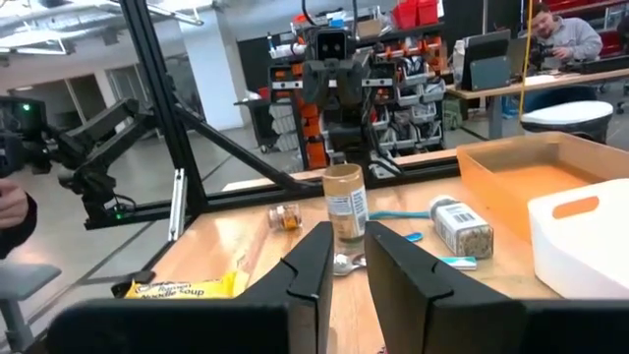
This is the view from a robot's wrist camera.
camera depth of the point at column 541, row 305 (inches): 1.3
measured depth of the point at column 376, row 325 (inches): 12.4
camera-to-point at column 394, row 147 distance (inches): 86.6
the point at column 328, row 285 depth estimate (inches): 3.2
the point at column 527, row 268 depth value (inches): 13.9
the point at column 499, row 102 observed depth (inches): 91.5
